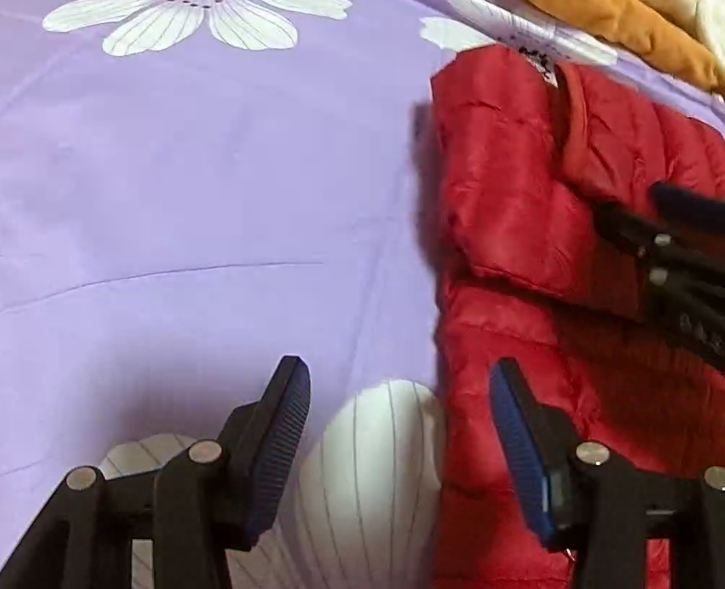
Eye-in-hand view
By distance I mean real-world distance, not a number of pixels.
1. Straight-line distance, the spot at (237,573) to the spot at (331,75)?
11.9 inches
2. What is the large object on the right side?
It is a folded red puffer jacket.
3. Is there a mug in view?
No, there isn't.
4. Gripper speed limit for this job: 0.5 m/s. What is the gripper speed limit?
The gripper speed limit is 0.5 m/s.
5. Please give distance of the red quilted puffer jacket at (548,246) from the spot at (519,142).
2.3 inches
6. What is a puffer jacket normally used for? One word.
Warmth
